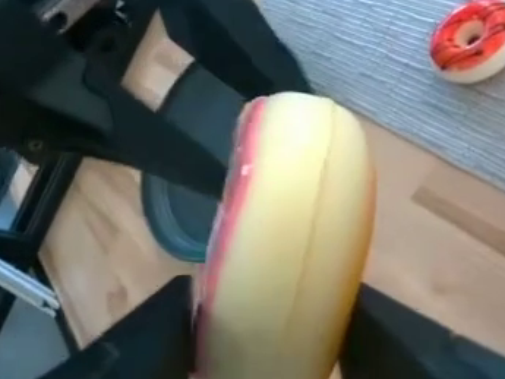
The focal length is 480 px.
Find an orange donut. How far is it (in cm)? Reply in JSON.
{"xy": [477, 38], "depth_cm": 27.2}
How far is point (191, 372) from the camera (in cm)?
9.6
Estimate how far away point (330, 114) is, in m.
0.091
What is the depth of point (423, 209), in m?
0.288
